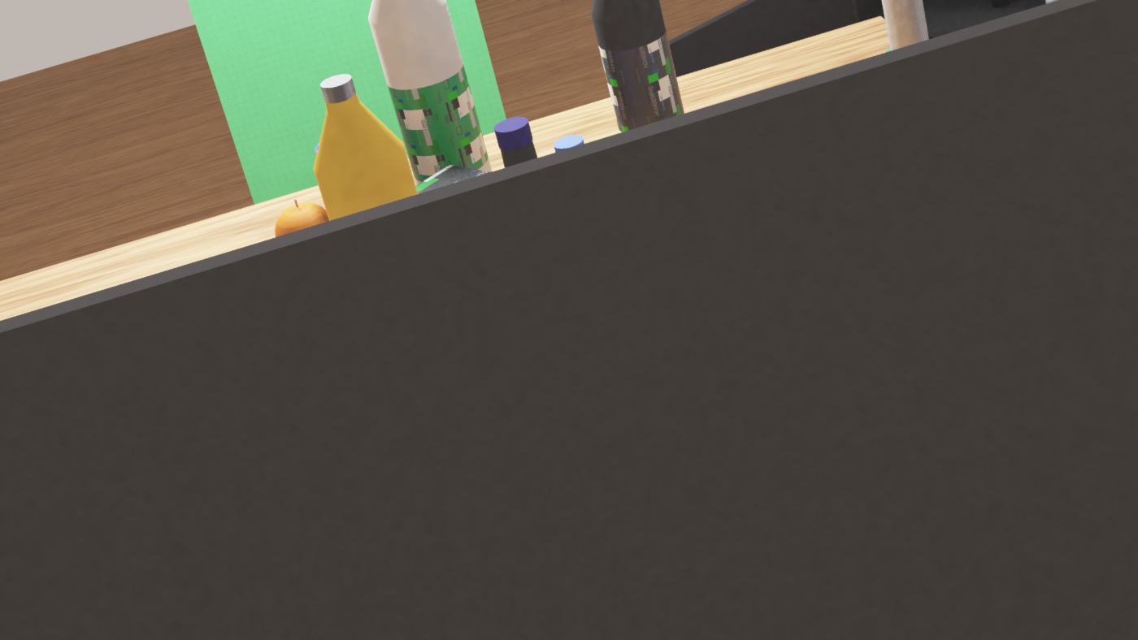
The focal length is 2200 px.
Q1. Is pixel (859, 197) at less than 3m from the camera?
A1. yes

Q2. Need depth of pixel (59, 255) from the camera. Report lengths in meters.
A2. 5.15

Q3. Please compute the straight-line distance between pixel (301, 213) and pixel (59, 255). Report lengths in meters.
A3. 2.86

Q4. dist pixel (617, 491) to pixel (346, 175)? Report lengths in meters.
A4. 0.57

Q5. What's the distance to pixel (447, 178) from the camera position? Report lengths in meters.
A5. 2.38

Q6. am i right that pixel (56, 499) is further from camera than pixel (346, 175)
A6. no

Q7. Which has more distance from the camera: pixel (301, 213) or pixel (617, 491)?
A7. pixel (301, 213)

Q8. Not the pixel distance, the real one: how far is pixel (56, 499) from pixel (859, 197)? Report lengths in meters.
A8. 0.58

